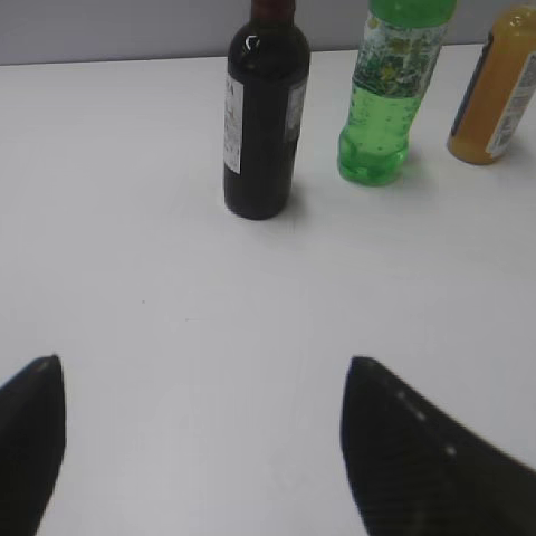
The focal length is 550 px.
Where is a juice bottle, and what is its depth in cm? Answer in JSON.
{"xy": [496, 94], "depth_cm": 46.1}
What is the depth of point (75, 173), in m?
0.510
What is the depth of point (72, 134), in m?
0.552
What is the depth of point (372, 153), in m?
0.477
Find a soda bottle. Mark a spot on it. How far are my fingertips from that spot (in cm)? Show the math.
Where the fingertips would meet: pixel (202, 399), depth: about 12.0 cm
Soda bottle: pixel (384, 101), depth: about 44.1 cm
Ahead = object depth - fingertip depth = 44.1 - 12.0 = 32.1 cm
Right of the fingertips: about 15.1 cm
Down from the fingertips: about -15.2 cm
Distance = sqrt(ahead^2 + right^2 + down^2) = sqrt(32.1^2 + 15.1^2 + (-15.2)^2) = 38.6 cm
